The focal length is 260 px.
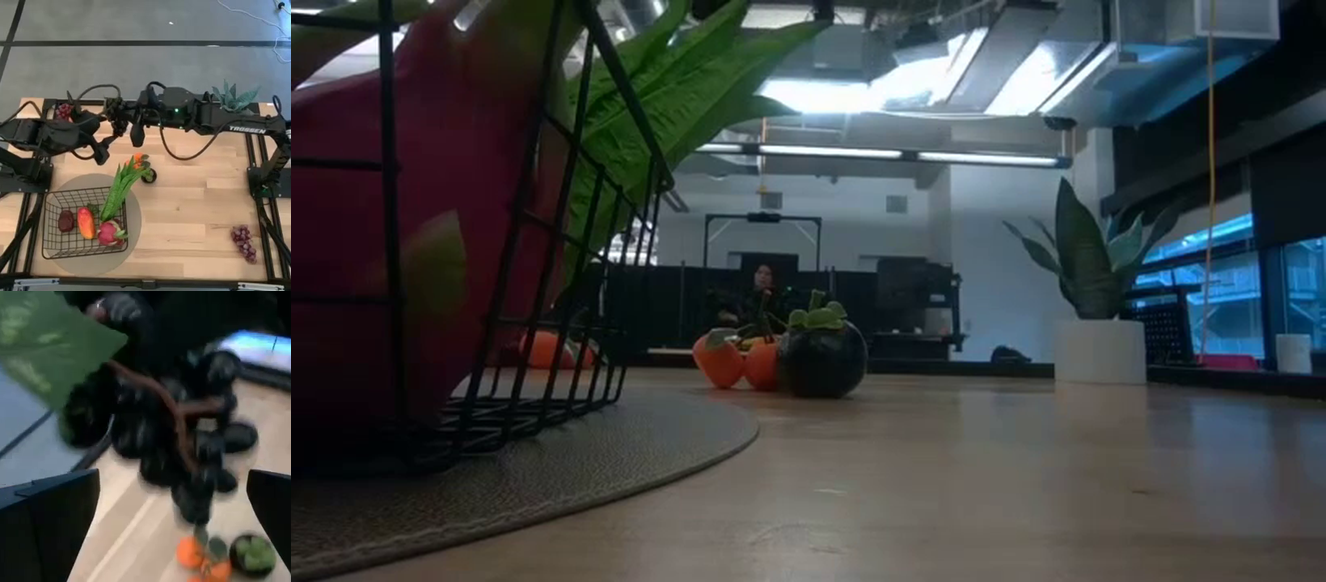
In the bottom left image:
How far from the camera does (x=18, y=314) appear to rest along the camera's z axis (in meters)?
0.113

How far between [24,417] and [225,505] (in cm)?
195.4

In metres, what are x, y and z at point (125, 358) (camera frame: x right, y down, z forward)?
(-0.011, -0.045, 0.151)

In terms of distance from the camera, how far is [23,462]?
5.757 feet

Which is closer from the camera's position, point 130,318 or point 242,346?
point 130,318

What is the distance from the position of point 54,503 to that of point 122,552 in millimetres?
406

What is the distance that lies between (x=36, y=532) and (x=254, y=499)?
7.9 centimetres

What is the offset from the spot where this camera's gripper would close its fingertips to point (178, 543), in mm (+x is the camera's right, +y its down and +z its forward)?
(43, 160, 327)

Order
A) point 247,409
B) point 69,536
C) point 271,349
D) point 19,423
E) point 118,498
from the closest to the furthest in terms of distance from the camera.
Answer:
point 69,536
point 118,498
point 247,409
point 271,349
point 19,423

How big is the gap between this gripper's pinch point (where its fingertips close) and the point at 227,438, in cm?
7.6

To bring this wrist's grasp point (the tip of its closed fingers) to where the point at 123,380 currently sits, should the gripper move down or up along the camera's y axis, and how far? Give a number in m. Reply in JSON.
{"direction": "up", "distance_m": 0.053}

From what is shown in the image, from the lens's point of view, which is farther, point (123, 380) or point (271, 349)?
point (271, 349)

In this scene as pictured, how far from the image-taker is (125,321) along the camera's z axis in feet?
0.460

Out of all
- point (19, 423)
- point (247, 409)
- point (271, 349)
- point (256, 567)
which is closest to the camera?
point (256, 567)

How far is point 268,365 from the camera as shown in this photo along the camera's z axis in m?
0.729

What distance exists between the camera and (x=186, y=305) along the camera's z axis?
5.74 inches

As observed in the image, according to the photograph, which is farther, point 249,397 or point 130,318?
point 249,397

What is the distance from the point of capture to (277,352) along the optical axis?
779 millimetres

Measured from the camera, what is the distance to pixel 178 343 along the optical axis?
155 millimetres

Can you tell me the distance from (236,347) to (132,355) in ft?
2.583

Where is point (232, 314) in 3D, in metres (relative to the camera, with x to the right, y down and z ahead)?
(0.048, -0.068, 0.145)

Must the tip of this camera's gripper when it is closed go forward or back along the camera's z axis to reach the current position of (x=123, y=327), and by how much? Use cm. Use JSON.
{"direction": "forward", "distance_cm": 3.2}

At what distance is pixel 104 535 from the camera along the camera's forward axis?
46.2cm

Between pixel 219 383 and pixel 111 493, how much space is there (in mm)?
408

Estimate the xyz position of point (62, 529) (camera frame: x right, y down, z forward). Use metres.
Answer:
(-0.023, 0.026, 0.074)

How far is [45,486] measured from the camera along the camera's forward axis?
0.242 feet
